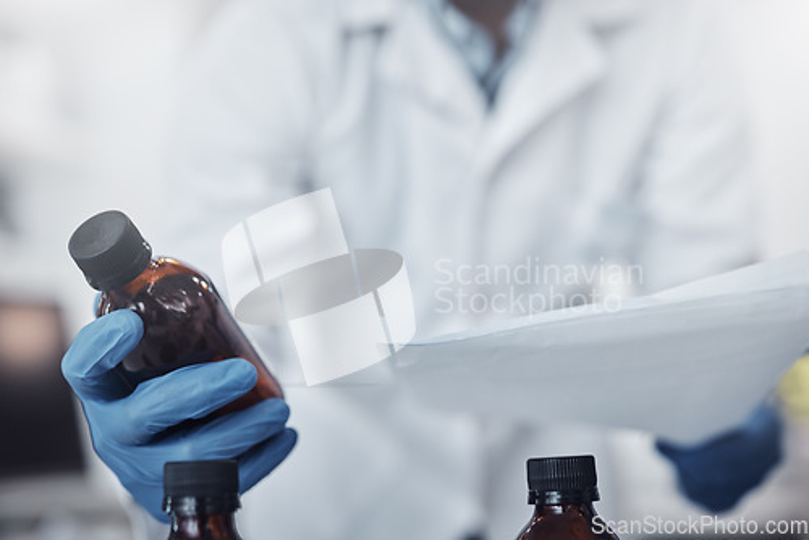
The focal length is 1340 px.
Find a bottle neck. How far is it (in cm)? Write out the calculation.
Location: (565, 510)
Opposite edges: (534, 510), (594, 510)
Apparent size = 594 - 534 = 60 px
Real size ≈ 2.1 cm
Depth = focal length * real size / apparent size = 1340 * 2.1 / 60 = 46.9 cm
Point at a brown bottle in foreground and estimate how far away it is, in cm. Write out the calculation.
Location: (162, 306)
Opposite edges: (80, 227), (261, 400)
Apparent size = sqrt((261 - 80)^2 + (400 - 227)^2) = 250 px
Real size ≈ 9.8 cm
Depth = focal length * real size / apparent size = 1340 * 9.8 / 250 = 52.5 cm
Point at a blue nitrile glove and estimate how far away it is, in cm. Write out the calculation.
Location: (167, 409)
Opposite edges: (62, 369), (283, 458)
Apparent size = sqrt((283 - 62)^2 + (458 - 369)^2) = 238 px
Real size ≈ 10.0 cm
Depth = focal length * real size / apparent size = 1340 * 10.0 / 238 = 56.3 cm
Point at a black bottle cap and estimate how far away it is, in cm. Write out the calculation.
Location: (109, 249)
Opposite edges: (78, 228), (143, 270)
Apparent size = sqrt((143 - 78)^2 + (270 - 228)^2) = 77 px
Real size ≈ 2.9 cm
Depth = focal length * real size / apparent size = 1340 * 2.9 / 77 = 50.5 cm
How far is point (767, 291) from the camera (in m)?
0.50
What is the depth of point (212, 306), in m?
0.54
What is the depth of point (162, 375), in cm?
54.4
